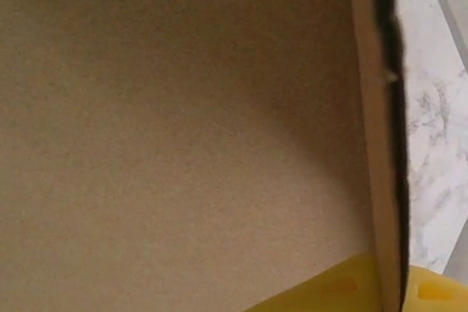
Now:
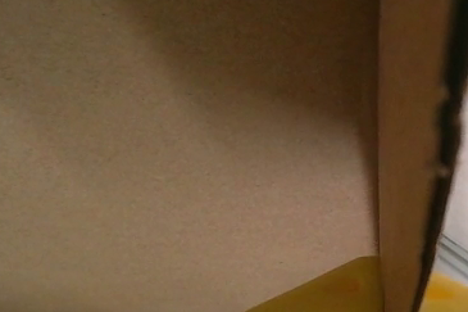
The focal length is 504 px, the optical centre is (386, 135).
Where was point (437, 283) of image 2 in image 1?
on the gripper
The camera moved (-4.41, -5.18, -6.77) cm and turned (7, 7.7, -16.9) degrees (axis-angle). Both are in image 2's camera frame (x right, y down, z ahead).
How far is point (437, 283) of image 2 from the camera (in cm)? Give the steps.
Same point in image 1: it moves with the camera, so can't triangulate
Depth ~ 8.3 cm
